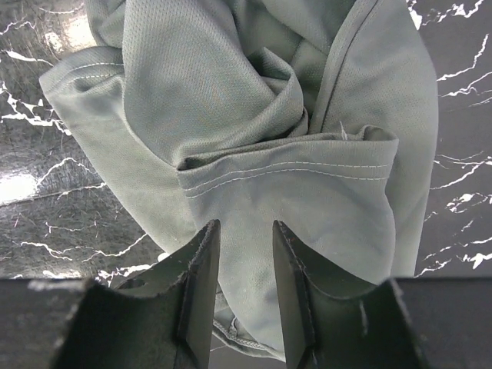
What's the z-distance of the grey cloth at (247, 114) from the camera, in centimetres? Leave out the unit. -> 15.6
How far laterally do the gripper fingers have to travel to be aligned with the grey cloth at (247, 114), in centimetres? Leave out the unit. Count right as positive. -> 0.1
